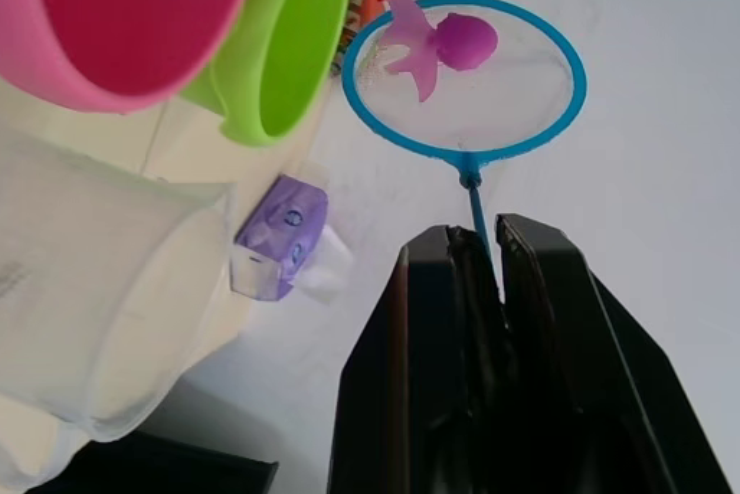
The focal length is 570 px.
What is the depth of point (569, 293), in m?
0.068
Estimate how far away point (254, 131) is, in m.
0.255
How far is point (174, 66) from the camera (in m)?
0.170
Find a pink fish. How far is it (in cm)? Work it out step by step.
Pixel: (445, 45)
Endpoints: (382, 36), (476, 68)
Span in pixels = √((476 - 382)² + (68 - 36)²) = 99 px
Physical span ≈ 3.1 cm
Depth = focal length × physical span / span in pixels = 570 × 3.1 / 99 = 17.8 cm
